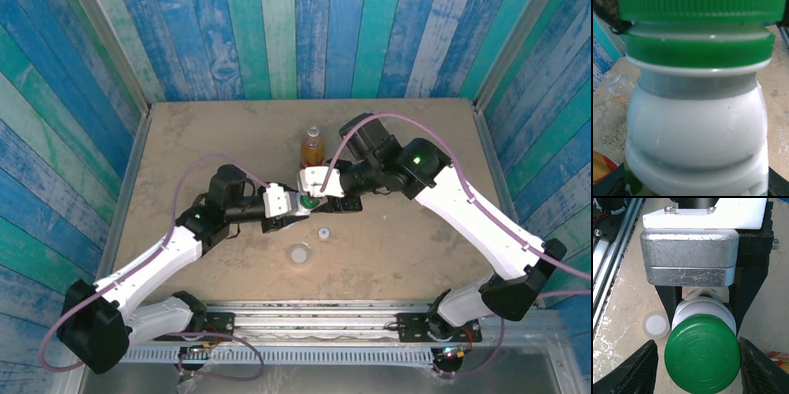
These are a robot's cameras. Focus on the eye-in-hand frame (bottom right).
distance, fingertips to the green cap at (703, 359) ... 1.3 cm
